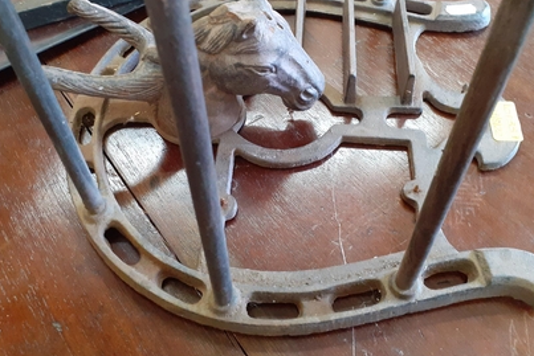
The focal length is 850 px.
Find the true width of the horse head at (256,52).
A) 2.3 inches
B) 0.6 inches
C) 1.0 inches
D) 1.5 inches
A) 2.3 inches
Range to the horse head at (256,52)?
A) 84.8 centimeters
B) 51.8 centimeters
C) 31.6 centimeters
B) 51.8 centimeters
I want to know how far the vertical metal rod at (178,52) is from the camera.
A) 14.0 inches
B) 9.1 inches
A) 14.0 inches
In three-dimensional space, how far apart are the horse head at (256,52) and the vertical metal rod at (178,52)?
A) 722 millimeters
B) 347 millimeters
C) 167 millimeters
C) 167 millimeters
